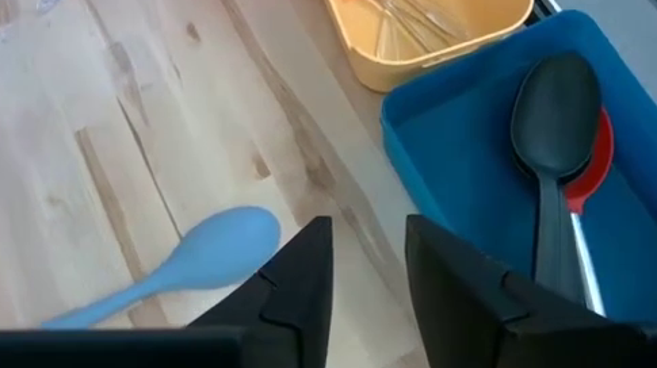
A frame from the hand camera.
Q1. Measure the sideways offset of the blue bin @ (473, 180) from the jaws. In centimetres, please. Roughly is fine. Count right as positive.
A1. 10

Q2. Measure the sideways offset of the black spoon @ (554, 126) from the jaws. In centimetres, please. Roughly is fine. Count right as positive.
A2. 16

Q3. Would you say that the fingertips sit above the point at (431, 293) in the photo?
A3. yes

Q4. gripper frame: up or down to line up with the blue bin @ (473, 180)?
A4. down

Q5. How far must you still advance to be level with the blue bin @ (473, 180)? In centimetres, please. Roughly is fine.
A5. 24

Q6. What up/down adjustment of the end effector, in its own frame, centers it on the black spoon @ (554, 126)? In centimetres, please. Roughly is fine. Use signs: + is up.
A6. -4

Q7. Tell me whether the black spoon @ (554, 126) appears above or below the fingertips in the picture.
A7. above

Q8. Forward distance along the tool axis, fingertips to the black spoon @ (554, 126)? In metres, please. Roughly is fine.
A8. 0.23

